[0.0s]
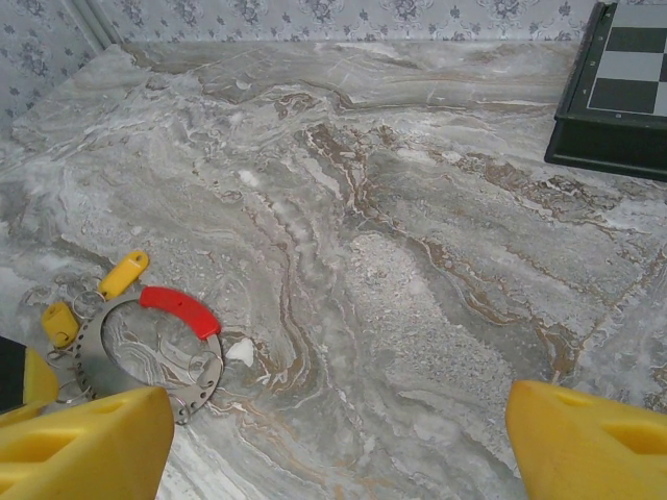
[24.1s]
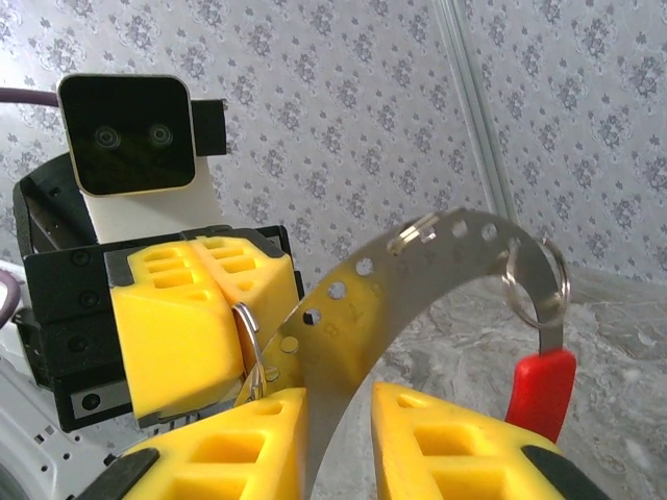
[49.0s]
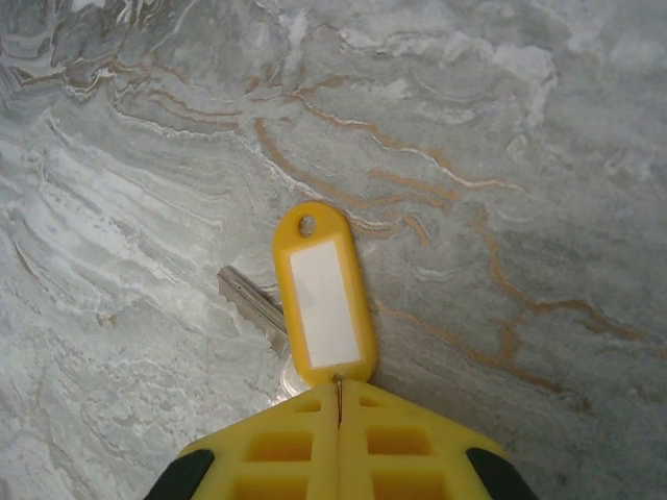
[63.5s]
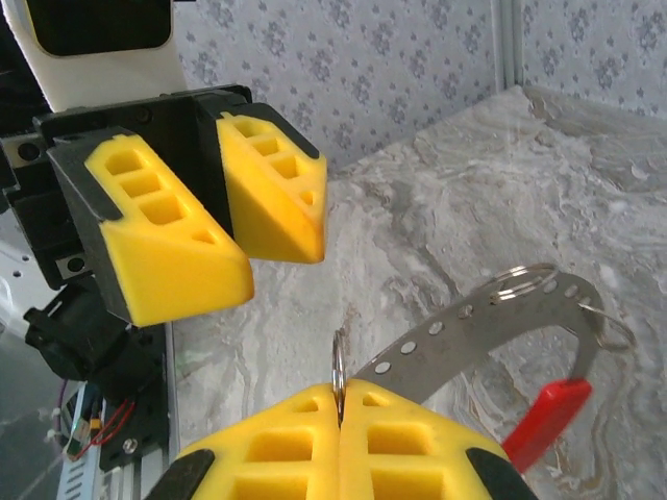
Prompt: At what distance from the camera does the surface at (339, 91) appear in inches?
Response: 28in

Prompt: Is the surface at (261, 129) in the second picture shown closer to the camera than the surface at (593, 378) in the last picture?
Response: No

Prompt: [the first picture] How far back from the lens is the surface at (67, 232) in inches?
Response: 16in

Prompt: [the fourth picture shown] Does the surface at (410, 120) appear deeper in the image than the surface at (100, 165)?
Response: Yes

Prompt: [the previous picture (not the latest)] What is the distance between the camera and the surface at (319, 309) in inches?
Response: 4in

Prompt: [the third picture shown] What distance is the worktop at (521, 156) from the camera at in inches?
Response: 3in

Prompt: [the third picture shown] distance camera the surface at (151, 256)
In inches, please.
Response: 5in

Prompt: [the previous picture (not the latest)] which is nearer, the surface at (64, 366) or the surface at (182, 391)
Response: The surface at (182, 391)

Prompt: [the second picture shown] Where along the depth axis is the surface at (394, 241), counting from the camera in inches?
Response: 4in

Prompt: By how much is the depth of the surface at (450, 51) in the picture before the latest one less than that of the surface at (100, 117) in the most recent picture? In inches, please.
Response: 2in

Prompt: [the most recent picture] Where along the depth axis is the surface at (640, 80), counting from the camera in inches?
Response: 23in

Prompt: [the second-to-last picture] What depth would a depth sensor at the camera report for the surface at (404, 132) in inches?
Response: 4in

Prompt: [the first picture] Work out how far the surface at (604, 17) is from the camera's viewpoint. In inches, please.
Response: 14in

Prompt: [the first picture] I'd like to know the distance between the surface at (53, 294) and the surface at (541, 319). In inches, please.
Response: 15in

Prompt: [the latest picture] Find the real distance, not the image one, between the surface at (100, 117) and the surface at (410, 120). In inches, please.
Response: 28in

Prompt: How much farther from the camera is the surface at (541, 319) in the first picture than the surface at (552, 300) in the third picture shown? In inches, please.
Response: 7in

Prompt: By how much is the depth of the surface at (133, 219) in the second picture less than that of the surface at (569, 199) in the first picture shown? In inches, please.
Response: 5in

